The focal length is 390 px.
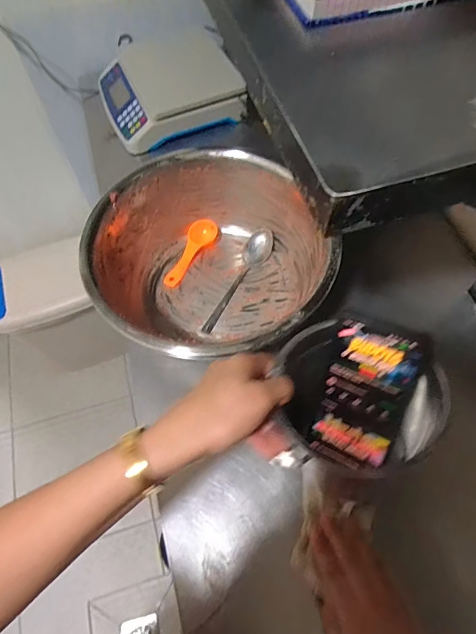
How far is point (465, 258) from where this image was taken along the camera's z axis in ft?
1.81

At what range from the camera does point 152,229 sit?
552mm

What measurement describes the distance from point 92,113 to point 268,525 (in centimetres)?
75.8

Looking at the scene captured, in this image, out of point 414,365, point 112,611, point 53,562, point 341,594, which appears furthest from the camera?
point 112,611

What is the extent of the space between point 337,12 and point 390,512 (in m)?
0.46

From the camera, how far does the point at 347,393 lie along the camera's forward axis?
36.0cm

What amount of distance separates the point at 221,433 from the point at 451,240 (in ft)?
1.50

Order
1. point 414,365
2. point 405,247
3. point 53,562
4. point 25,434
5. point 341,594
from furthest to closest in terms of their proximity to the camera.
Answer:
1. point 25,434
2. point 405,247
3. point 341,594
4. point 414,365
5. point 53,562

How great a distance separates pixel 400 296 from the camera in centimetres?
57.2

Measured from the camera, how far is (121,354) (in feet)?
4.84

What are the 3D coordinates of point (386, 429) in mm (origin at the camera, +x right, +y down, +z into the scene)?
(132, 100, 349)

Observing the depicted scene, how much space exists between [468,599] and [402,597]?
6.4cm

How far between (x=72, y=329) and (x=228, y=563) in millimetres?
1190

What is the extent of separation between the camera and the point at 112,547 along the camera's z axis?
110.7 centimetres

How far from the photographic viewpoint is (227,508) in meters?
0.42

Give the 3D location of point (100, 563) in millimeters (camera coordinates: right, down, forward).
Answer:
(-382, 686, 1094)

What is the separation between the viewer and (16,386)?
1360 mm

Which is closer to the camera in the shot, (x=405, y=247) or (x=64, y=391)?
(x=405, y=247)

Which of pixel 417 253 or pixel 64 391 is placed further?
pixel 64 391

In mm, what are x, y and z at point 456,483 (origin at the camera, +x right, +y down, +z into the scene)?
(242, 184, 434)

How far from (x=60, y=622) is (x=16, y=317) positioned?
827mm

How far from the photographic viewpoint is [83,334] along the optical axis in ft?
4.67

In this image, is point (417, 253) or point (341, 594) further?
point (417, 253)
